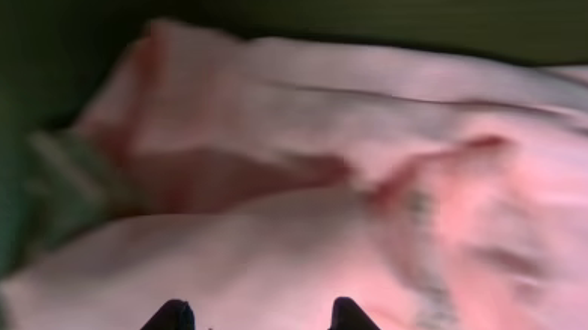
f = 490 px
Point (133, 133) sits 18.4 cm from the camera.
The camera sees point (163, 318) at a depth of 8.2 cm.
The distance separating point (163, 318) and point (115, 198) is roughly 11.1 cm.
